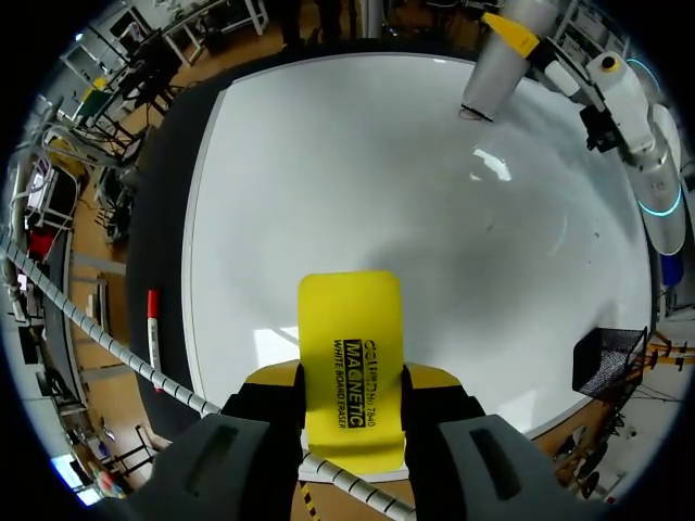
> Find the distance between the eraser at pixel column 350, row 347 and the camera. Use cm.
9.4 cm
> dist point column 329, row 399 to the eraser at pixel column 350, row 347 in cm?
2.7 cm
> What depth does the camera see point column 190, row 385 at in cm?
20.0 cm
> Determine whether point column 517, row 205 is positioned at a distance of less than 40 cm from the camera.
Yes
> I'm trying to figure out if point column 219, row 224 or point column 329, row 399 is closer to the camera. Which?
Point column 329, row 399
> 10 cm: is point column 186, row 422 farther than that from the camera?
Yes
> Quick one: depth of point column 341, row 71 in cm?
24.4 cm
